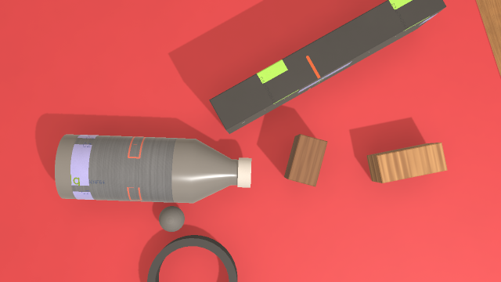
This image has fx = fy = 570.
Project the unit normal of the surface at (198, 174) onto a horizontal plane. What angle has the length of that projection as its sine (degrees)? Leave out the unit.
28
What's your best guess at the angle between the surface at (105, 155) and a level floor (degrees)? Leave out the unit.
23
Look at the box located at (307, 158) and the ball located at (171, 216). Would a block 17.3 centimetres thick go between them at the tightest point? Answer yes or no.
No.
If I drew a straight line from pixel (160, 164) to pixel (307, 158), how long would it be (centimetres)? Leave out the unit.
14.1
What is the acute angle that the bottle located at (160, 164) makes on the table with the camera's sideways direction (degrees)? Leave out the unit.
2
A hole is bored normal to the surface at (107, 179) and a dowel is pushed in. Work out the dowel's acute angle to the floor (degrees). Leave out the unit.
71
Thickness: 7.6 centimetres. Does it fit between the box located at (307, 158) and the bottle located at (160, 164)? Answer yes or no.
No.
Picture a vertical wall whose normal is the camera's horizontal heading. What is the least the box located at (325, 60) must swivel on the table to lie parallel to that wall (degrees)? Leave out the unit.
29
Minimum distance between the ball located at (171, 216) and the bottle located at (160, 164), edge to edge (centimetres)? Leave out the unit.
0.9
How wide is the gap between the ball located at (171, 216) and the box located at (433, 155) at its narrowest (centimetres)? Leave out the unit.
20.2
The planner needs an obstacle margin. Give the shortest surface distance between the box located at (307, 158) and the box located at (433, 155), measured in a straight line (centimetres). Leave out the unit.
5.2
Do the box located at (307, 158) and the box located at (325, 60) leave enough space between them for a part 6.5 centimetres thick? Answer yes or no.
No.
